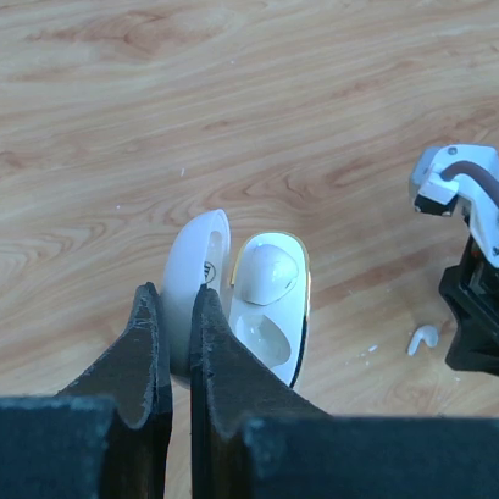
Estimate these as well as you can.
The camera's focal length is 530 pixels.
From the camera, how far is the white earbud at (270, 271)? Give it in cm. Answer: 15.2cm
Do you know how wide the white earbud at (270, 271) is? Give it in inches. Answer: 0.7in
